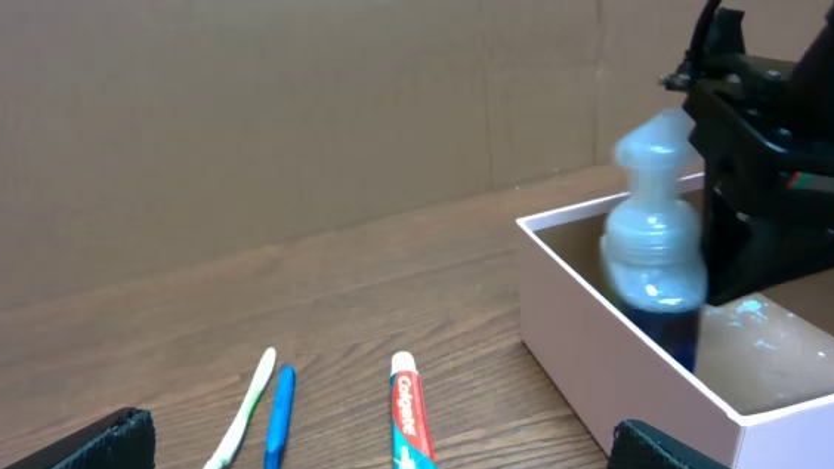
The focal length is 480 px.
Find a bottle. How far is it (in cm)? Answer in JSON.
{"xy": [652, 261], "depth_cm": 25.6}
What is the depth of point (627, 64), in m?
0.580
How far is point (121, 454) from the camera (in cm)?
8.4
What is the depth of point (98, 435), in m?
0.078
